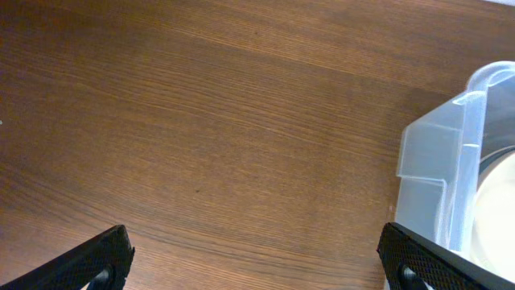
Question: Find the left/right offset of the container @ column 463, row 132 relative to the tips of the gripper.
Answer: Right by 15.9 cm.

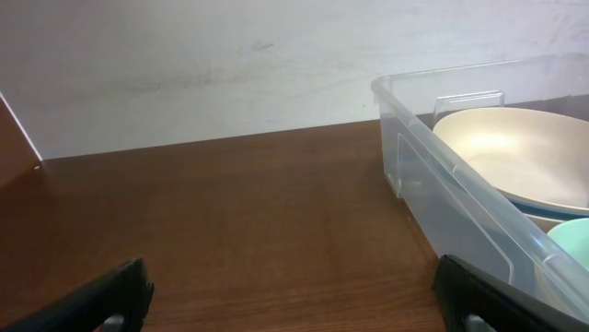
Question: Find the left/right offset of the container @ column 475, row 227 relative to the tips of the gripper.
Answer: Right by 12.5 cm.

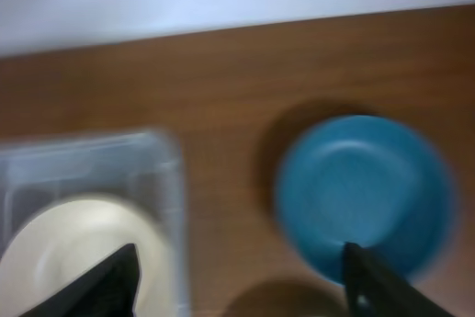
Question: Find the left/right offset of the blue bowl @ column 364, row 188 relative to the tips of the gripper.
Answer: Right by 16.9 cm.

